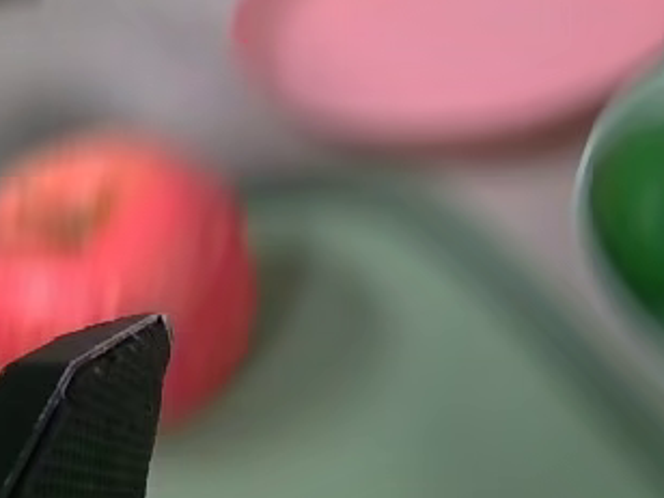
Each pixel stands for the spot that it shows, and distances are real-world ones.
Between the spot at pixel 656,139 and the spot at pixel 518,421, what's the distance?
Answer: 3 inches
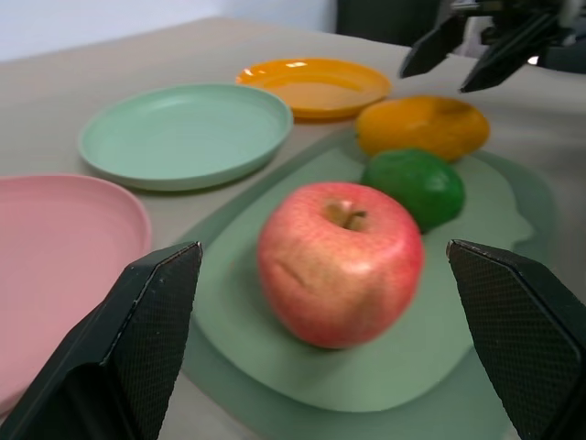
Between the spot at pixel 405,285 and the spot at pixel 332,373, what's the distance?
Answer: 2 inches
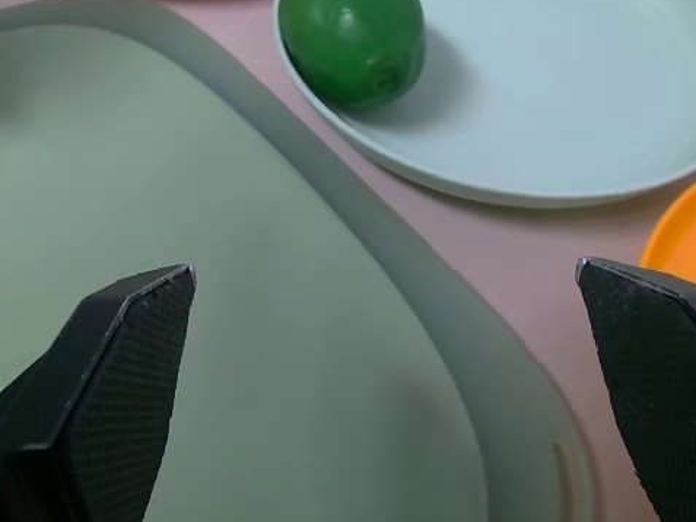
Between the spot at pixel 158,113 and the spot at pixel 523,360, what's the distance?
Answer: 6 inches
